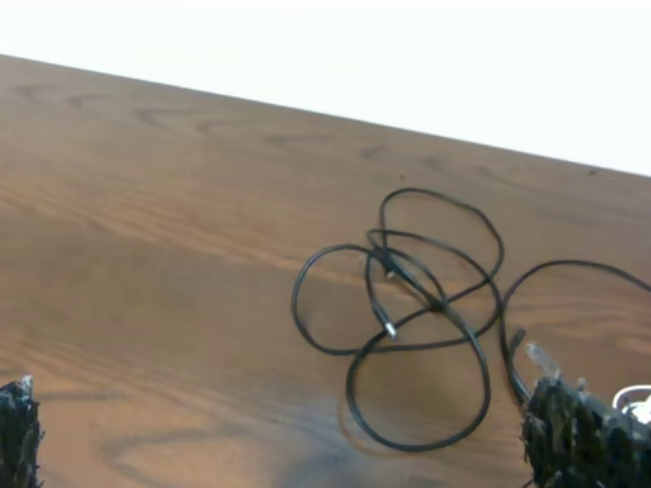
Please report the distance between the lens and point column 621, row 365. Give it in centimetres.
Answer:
Approximately 50.1 cm.
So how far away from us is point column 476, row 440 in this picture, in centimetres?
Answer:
Looks like 41.7 cm.
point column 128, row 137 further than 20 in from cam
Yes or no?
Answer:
Yes.
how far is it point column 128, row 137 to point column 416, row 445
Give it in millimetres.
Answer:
roughly 521 mm
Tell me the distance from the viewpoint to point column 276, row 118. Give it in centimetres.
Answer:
It's about 73.5 cm away.
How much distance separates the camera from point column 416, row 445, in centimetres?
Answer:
I'd say 40.5 cm.
